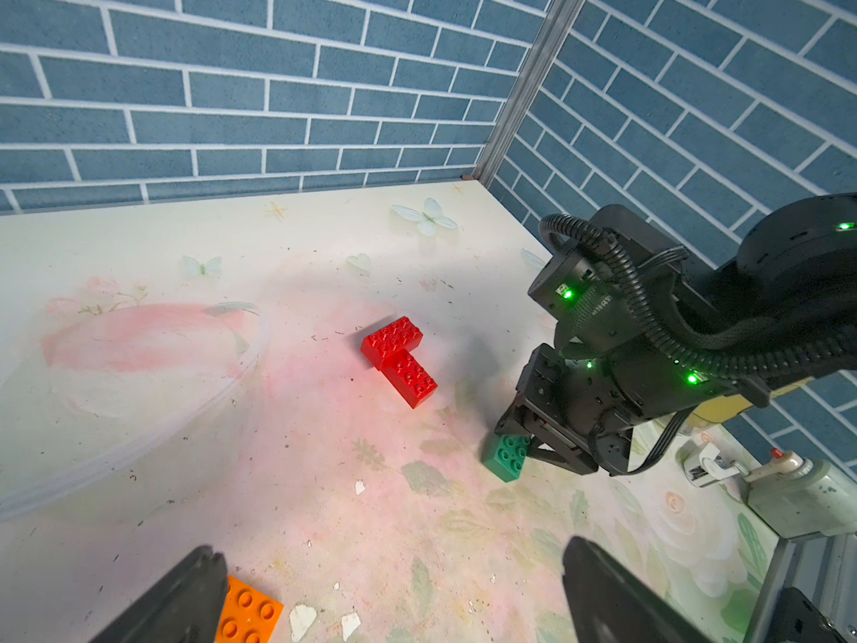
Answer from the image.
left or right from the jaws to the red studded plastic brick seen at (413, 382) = Right
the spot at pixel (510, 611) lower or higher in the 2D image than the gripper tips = Lower
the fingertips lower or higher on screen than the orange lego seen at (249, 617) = Higher
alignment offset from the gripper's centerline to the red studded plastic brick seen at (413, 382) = Right 2.1 centimetres, down 11.6 centimetres
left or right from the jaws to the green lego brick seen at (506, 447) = Right
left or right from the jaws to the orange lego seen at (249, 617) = Left
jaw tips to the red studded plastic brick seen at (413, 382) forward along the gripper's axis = 25.6 centimetres
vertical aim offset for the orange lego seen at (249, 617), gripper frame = Down 16.3 centimetres
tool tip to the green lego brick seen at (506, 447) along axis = 21.2 centimetres
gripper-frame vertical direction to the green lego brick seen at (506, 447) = Down
